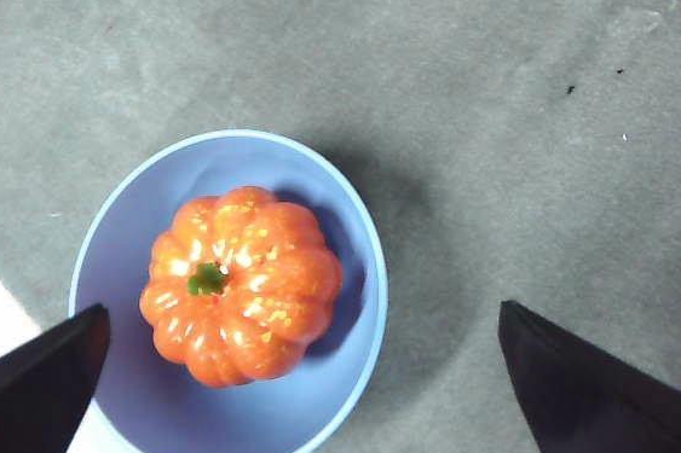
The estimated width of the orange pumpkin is 8cm.
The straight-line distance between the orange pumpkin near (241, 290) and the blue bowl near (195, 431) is 7cm.
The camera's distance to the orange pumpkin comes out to 21cm.
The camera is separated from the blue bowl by 22cm.
